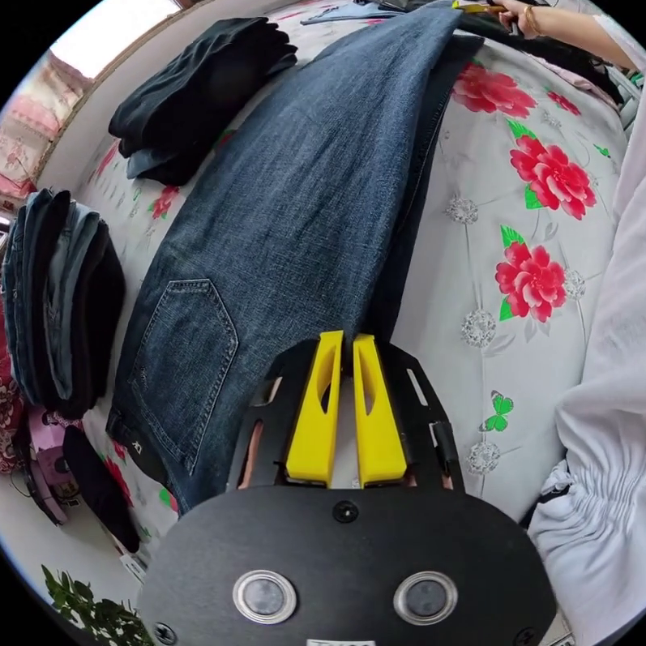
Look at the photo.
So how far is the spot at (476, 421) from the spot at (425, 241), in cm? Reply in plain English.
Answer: Somewhere around 16.7 cm.
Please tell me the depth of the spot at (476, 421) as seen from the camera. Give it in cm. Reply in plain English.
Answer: It's roughly 15.5 cm from the lens.
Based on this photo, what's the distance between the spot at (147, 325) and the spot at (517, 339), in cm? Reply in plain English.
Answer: Best guess: 44.5 cm.
